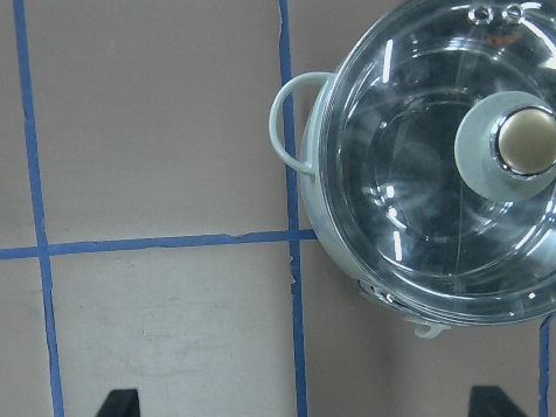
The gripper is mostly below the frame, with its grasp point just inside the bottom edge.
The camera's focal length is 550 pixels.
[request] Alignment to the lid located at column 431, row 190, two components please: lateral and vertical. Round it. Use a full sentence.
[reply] The gripper is lined up with the lid located at column 431, row 190 once it moves 12 cm right and 4 cm up.
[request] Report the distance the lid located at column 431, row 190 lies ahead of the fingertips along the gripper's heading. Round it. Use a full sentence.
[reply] The fingertips would come level with the lid located at column 431, row 190 after a forward move of 30 cm.
